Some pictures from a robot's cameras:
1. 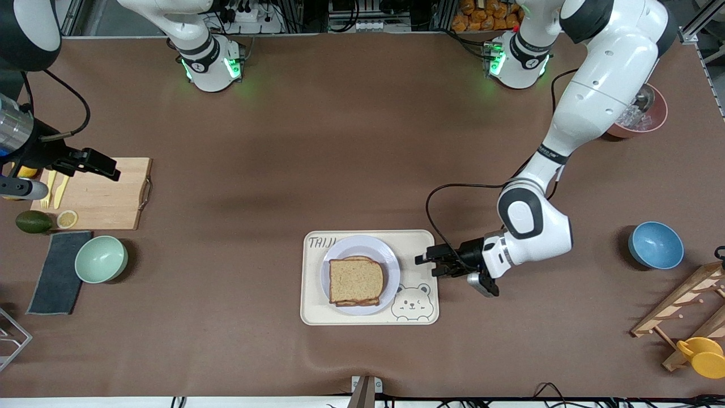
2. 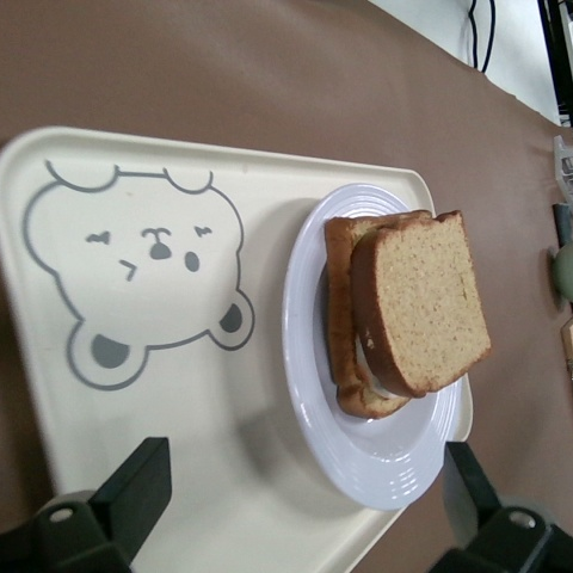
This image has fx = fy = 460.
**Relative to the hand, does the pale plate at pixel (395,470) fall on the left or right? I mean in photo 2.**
right

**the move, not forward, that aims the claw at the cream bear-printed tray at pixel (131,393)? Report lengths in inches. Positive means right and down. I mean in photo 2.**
(-3.2, -0.5)

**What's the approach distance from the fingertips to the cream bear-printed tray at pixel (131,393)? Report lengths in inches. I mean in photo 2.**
1.7

